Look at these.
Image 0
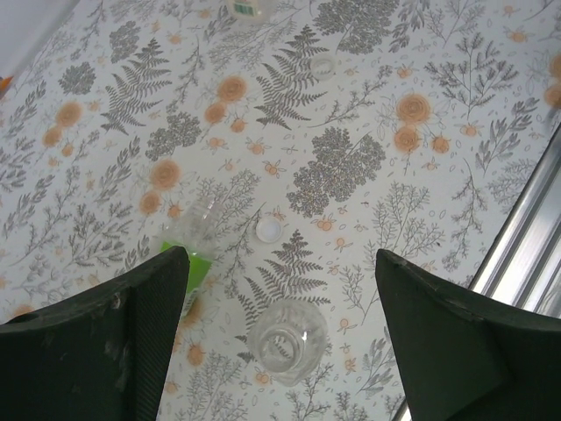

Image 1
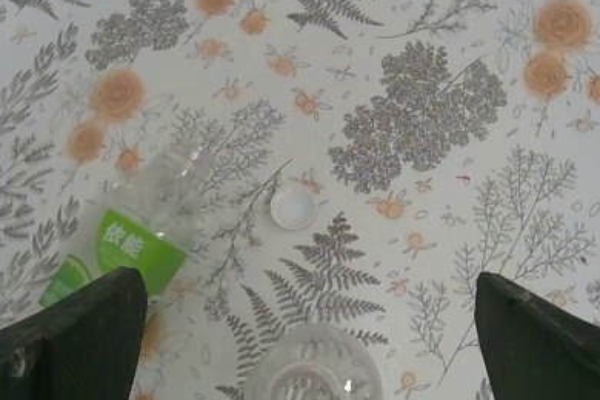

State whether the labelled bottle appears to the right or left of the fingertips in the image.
left

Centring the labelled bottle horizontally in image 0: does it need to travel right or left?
right

